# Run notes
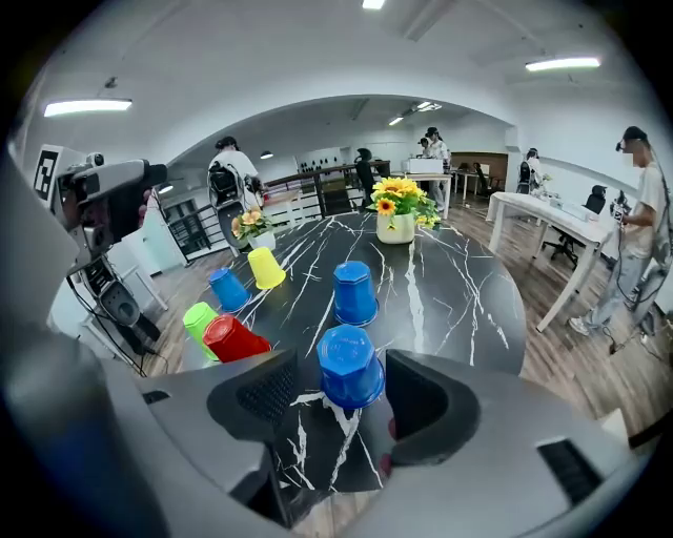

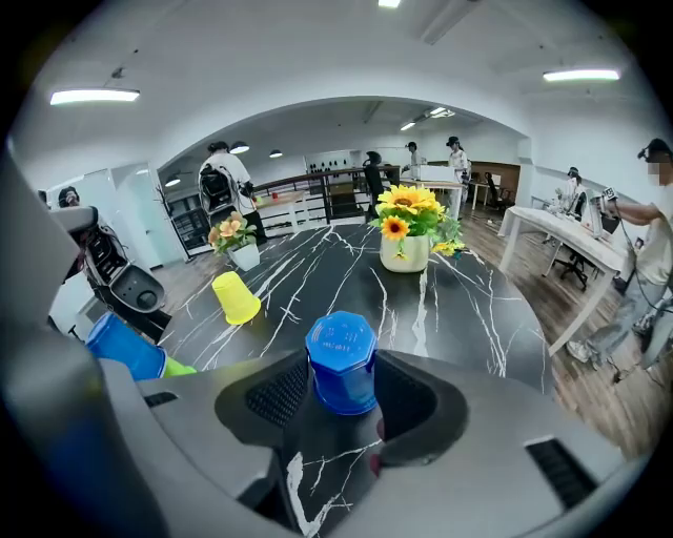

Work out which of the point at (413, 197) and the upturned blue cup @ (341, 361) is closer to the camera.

The upturned blue cup @ (341, 361) sits closer.

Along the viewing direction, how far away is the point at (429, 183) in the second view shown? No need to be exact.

I'd say 82 inches.

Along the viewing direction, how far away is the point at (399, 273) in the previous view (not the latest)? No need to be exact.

It's roughly 12 inches from the lens.

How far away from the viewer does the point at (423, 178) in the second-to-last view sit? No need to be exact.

Depth: 85 inches.

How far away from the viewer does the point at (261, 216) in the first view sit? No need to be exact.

Roughly 17 inches.

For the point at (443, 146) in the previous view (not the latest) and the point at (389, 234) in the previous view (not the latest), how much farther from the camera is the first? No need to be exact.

It's 71 inches farther away.

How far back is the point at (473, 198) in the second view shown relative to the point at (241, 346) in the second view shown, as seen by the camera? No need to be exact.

Approximately 132 inches.

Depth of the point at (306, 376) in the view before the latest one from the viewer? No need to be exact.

7 inches, roughly.

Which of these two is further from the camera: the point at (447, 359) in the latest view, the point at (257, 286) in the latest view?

My answer is the point at (257, 286) in the latest view.

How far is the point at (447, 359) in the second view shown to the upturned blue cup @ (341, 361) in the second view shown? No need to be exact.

Estimated: 6 inches.

